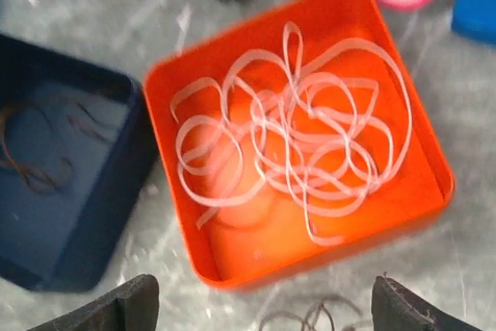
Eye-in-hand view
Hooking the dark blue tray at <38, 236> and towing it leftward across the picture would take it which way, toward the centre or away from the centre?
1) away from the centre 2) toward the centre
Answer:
1)
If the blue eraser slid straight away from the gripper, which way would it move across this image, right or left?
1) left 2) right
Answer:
2)
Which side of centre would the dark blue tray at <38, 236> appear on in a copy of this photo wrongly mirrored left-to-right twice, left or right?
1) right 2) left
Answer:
2)
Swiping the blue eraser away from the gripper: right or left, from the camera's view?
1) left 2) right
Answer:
2)
